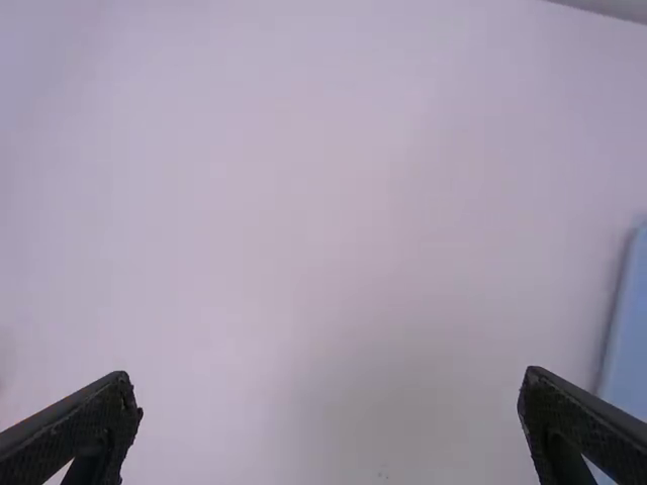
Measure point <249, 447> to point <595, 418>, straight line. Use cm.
19.9cm
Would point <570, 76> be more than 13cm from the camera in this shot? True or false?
true
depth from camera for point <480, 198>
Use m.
0.256m
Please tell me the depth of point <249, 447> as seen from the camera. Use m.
0.225m
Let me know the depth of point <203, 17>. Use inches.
12.0in
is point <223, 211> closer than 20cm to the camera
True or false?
false
